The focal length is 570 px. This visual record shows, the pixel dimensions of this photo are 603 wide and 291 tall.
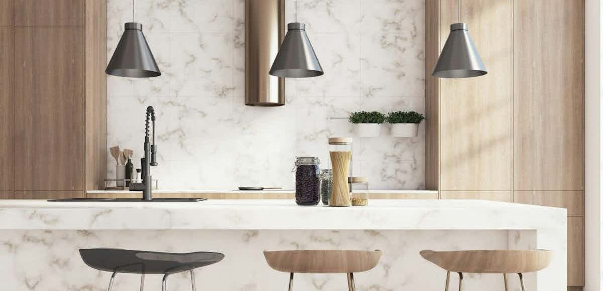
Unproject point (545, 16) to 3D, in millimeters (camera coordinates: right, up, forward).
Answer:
(1820, 962, 4223)

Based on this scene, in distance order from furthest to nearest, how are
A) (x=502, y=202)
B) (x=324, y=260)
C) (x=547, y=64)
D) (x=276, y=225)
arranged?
(x=547, y=64), (x=502, y=202), (x=276, y=225), (x=324, y=260)

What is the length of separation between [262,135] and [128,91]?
115 centimetres

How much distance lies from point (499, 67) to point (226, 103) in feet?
7.08

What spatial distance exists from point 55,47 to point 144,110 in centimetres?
84

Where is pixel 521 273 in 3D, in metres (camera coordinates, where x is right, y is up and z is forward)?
(0.92, -0.54, 2.37)

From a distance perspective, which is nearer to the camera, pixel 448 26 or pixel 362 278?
pixel 362 278

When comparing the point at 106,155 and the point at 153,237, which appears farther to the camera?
the point at 106,155

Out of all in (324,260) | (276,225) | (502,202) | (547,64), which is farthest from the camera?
(547,64)

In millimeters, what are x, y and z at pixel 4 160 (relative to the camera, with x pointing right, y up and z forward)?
(-2177, -112, 4152)

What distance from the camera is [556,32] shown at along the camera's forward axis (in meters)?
4.21

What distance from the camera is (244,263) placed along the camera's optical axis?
2.62 m

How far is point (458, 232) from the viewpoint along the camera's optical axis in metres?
2.65

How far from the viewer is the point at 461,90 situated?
4.22 meters

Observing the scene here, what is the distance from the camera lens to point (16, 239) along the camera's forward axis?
8.44ft

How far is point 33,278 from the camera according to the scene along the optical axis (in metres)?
2.58

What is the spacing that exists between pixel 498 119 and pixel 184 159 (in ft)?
8.19

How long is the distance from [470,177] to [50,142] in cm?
311

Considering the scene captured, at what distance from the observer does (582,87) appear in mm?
4199

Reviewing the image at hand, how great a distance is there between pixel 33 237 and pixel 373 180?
110 inches

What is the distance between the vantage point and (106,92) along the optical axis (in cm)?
465

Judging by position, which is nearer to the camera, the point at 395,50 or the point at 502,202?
the point at 502,202

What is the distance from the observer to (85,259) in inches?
82.7
